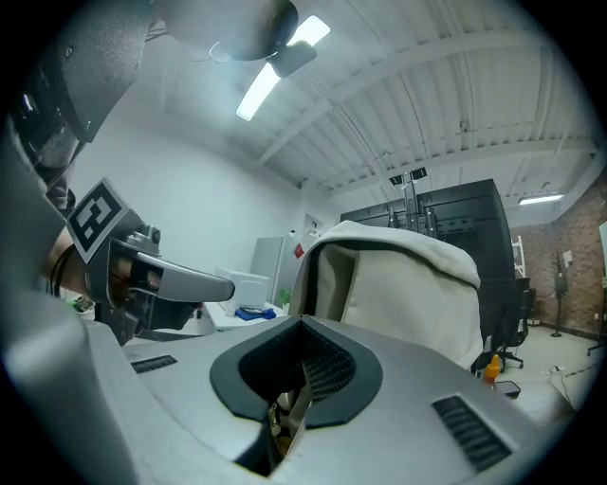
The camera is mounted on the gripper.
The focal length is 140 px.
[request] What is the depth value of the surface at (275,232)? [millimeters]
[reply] About 2345mm from the camera.
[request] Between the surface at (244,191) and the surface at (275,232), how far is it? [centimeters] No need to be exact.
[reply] 81cm
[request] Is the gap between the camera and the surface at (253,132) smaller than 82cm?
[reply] Nope
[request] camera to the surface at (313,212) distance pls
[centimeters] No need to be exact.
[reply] I'd say 277cm.
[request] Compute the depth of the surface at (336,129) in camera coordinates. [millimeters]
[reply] The camera is 1691mm from the surface at (336,129).
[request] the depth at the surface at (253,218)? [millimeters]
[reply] The surface at (253,218) sits about 2111mm away.
